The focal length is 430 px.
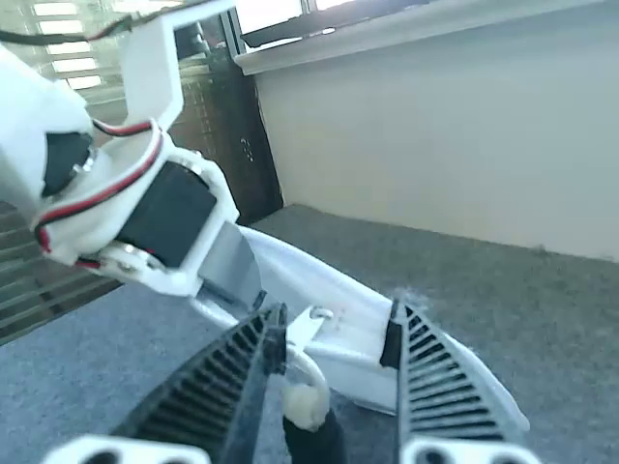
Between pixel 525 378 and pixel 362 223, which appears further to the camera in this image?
pixel 362 223

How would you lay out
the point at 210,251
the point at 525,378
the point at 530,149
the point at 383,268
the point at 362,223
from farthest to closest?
the point at 362,223
the point at 383,268
the point at 530,149
the point at 525,378
the point at 210,251

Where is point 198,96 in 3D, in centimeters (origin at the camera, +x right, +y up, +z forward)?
(-20.4, 22.8, 72.9)

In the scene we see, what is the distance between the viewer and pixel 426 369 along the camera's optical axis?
0.096 m

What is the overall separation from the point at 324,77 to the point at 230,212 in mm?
508

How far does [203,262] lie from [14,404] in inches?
15.40

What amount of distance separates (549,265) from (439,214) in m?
0.149

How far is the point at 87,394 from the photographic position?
0.402 metres

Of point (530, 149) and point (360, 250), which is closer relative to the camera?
point (530, 149)

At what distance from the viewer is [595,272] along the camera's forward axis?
16.57 inches

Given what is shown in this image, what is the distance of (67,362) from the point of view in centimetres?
45.7

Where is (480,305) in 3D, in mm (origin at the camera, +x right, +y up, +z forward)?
(148, -68, 406)

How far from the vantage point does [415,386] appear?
9.1 cm

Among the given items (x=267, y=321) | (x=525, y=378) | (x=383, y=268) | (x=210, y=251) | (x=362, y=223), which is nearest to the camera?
(x=267, y=321)

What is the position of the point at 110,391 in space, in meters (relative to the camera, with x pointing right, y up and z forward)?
(-0.191, -0.145, 0.398)

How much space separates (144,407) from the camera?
0.083 metres

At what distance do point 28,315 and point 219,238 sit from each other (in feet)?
2.157

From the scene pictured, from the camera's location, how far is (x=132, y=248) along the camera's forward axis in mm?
128

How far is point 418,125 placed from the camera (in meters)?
0.535

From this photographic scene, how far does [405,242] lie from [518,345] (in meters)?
0.229

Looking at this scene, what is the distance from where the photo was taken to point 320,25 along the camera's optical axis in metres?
0.567

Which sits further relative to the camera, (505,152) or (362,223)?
(362,223)

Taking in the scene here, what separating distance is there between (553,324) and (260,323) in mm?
328
